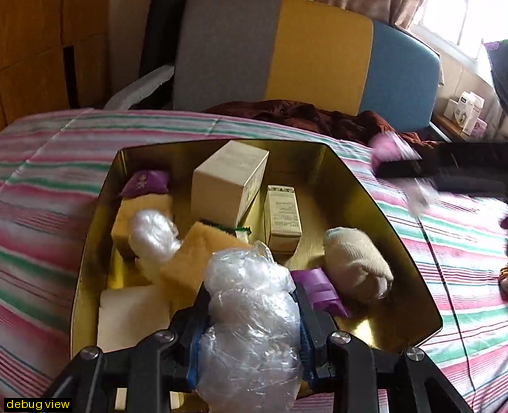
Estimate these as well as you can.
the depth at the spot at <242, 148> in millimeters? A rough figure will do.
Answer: 285 mm.
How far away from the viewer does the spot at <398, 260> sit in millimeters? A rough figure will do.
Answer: I'd estimate 212 mm.
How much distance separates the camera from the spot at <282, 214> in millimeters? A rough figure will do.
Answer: Depth: 248 mm.
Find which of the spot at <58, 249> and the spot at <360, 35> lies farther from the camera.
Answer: The spot at <360, 35>, it's more distant.
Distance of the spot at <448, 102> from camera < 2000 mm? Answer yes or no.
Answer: Yes.
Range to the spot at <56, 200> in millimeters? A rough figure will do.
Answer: About 263 mm from the camera.
